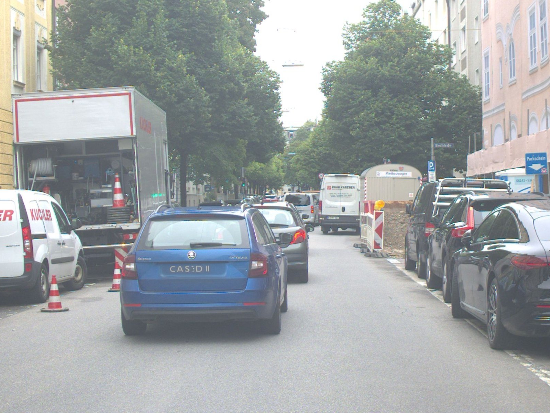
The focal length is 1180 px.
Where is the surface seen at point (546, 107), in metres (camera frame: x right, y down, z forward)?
(8.95, -3.25, 38.96)

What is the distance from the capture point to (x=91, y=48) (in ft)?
140

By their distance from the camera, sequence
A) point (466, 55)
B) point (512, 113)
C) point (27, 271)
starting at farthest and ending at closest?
point (466, 55) > point (512, 113) > point (27, 271)

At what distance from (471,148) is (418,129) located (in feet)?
10.1

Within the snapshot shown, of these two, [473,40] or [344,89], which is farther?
[473,40]

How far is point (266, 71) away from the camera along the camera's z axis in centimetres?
4511

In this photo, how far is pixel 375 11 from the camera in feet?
200

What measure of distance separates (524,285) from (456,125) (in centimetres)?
4715

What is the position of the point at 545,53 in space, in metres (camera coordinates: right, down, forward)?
(8.92, -5.00, 38.91)

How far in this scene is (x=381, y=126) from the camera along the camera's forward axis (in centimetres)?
5611

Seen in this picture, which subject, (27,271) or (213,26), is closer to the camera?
(27,271)

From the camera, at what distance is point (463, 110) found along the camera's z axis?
189 ft

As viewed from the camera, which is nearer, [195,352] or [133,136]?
[195,352]

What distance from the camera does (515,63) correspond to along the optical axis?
44661 millimetres

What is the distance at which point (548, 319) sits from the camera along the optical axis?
35.8ft

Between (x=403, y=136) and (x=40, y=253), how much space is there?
39363 mm

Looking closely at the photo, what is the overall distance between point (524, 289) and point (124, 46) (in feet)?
105

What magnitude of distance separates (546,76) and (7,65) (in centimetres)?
1793

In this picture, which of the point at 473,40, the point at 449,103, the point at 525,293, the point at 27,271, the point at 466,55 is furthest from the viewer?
the point at 466,55

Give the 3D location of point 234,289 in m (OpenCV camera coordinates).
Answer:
(-0.42, 0.84, 12.09)

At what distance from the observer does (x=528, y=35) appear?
42123 millimetres

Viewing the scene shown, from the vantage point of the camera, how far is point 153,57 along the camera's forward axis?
1589 inches

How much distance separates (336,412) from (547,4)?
32188 millimetres
